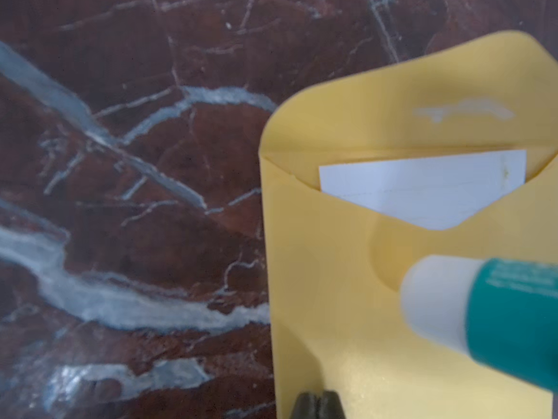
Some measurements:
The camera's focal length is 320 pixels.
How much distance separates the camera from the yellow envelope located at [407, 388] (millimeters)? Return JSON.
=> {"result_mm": 109}
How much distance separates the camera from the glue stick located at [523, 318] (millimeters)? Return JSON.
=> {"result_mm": 59}
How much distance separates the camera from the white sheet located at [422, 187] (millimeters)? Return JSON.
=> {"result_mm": 103}
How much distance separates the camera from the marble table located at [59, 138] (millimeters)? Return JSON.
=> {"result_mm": 73}
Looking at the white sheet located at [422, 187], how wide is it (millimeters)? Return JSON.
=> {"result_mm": 22}
